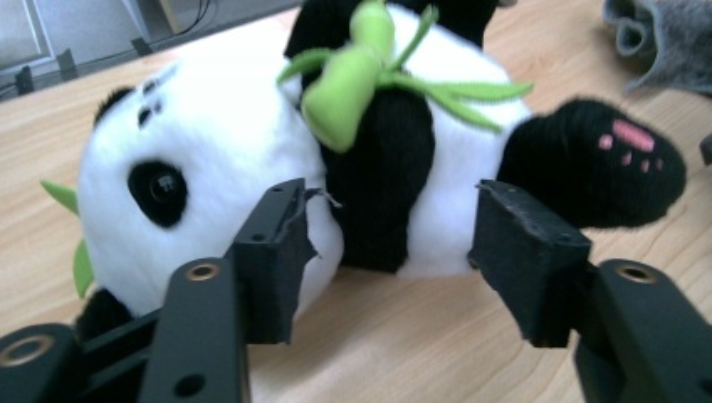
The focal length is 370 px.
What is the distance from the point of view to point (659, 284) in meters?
0.063

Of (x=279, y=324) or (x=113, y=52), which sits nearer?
(x=279, y=324)

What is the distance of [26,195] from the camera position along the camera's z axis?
0.758 ft

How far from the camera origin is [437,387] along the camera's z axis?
179 mm

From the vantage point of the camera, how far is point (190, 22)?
1390 millimetres

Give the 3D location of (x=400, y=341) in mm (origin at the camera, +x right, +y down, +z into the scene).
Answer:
(23, 73, 190)

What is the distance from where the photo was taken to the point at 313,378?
18.0cm

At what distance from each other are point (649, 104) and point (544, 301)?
1.031 feet

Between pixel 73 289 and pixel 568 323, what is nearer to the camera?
pixel 568 323

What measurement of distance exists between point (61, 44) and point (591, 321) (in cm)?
178.7

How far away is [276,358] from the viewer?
0.604 feet

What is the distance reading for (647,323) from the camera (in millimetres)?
56

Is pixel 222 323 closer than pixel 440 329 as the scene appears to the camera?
Yes

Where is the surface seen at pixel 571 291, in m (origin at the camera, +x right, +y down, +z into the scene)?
(0.043, 0.018, 0.073)

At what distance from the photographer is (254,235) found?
2.92 inches

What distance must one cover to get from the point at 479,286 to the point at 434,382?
0.193 feet

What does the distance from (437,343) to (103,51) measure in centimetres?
160.3
